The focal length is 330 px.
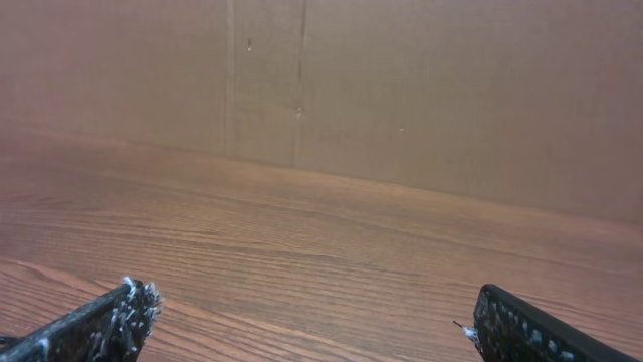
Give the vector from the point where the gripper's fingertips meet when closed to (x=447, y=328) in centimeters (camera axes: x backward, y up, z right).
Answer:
(-22.6, -11.2, 12.7)

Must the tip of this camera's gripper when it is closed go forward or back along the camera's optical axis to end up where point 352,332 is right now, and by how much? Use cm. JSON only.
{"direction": "forward", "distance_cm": 21.3}

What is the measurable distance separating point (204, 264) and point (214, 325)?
0.089 m

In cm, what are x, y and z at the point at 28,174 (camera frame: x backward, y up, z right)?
(-54.3, 0.8, -48.7)

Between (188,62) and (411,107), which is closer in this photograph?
(411,107)

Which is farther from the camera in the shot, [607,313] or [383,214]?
[383,214]

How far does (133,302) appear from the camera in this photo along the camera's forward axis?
0.081 m

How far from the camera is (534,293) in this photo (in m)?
0.377

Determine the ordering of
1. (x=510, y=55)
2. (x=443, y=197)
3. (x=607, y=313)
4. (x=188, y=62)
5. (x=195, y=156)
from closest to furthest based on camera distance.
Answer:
(x=607, y=313), (x=510, y=55), (x=443, y=197), (x=188, y=62), (x=195, y=156)

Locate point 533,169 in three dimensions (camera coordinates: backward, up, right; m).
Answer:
(-0.561, 0.017, 0.372)

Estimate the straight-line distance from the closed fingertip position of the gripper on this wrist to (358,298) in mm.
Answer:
274

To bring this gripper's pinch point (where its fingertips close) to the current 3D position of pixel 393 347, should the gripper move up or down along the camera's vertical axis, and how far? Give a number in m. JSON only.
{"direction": "down", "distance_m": 0.119}

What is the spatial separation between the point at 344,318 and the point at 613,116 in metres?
0.530

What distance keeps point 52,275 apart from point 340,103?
1.546 ft

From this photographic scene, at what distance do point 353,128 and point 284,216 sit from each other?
22.1 centimetres

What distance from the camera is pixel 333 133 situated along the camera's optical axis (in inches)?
24.21

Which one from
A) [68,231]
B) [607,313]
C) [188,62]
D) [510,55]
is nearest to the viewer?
[607,313]

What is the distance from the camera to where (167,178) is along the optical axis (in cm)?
56.8

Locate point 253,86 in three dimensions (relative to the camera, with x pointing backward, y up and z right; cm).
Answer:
(-61.6, 17.4, -12.3)

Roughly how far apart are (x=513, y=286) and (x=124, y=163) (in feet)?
2.160

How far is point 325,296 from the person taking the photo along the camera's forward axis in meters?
0.349

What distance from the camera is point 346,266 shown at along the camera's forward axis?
39.5cm

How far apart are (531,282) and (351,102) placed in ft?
1.260

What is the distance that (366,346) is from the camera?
0.296 meters

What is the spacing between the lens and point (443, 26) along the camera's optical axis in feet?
1.688

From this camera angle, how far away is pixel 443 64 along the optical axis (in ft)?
1.751

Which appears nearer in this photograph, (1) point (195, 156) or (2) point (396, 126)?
(2) point (396, 126)
